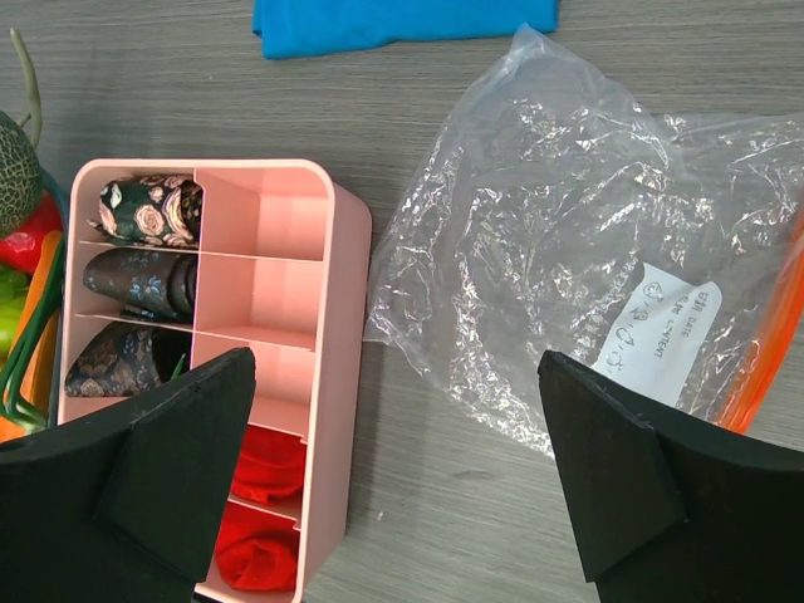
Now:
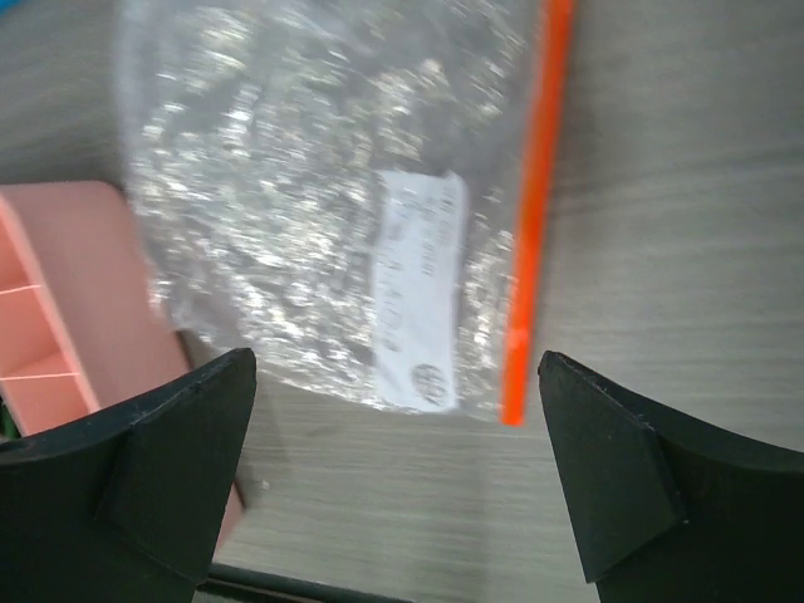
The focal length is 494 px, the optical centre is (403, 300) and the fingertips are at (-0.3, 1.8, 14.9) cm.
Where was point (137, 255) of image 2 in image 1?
[370, 271]
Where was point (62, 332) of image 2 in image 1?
[322, 315]
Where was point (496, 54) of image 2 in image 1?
[772, 210]
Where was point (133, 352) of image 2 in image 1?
[347, 349]
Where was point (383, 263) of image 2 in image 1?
[621, 336]
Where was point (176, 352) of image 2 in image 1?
[358, 361]
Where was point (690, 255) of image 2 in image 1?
out of view
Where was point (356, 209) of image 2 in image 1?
[606, 287]
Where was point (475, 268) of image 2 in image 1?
[710, 364]
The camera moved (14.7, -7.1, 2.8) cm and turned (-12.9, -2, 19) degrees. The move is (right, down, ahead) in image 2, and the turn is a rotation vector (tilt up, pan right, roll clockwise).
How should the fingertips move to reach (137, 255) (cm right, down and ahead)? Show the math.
In image 1: (370, 271)
Lens distortion: small
Without the rotation = (370, 271) rotated by (12.9, 2, -19) degrees = (359, 168)
Shift in x = 359 - 137 = 222 px
Pixels from centre = 359 - 403 = -44 px
Depth = (focal length * move right - pixels from centre * move ahead) / shift = (494 * 14.7 - (-44) * 2.8) / 222 = (7261.8 - (-123.2)) / 222 = 7385 / 222 = 33.3 cm
Right of the camera ~ -18.2 cm
Down from the camera ~ -3.1 cm
Offset = (right, down, depth) - fingertips = (-18.2, -3.1, 33.3) - (-0.3, 1.8, 14.9) = (-17.9, -4.9, 18.4) cm
Would closing now pinch that exact spot? no
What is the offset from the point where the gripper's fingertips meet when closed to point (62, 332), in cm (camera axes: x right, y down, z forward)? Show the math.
In image 1: (322, 315)
Lens distortion: small
Without the rotation = (322, 315) rotated by (12.9, 2, -19) degrees = (329, 228)
Shift in x = 329 - 62 = 267 px
Pixels from centre = 329 - 403 = -74 px
Depth = (focal length * move right - pixels from centre * move ahead) / shift = (494 * 14.7 - (-74) * 2.8) / 267 = (7261.8 - (-207.2)) / 267 = 7469 / 267 = 28.0 cm
Right of the camera ~ -19.7 cm
Down from the camera ~ 1.8 cm
Offset = (right, down, depth) - fingertips = (-19.7, 1.8, 28.0) - (-0.3, 1.8, 14.9) = (-19.4, 0.0, 13.1) cm
Would closing now pinch that exact spot? no
